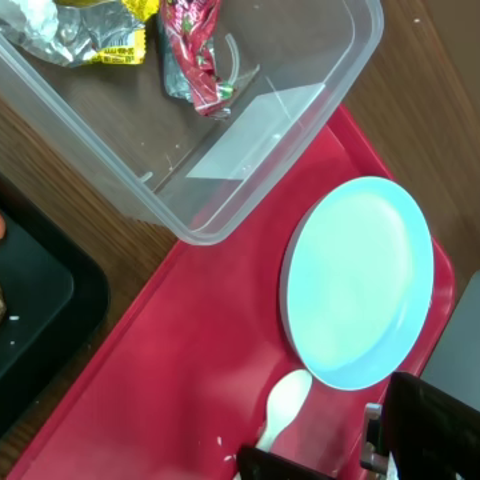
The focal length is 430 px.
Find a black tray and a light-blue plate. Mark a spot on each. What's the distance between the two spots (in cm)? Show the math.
Black tray: at (51, 278), depth ≈ 26.6 cm
Light-blue plate: at (359, 266), depth ≈ 39.4 cm
Difference across the image ≈ 24.3 cm
Depth difference = 39.4 - 26.6 = 12.8 cm
Straight-line distance = √(difference across the image² + depth difference²) = √(24.3² + 12.8²) = 27.5 cm
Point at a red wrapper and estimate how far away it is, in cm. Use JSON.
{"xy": [199, 19], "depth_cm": 28.5}
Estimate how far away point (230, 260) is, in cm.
32.8
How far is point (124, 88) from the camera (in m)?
0.282
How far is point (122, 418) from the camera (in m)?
0.294
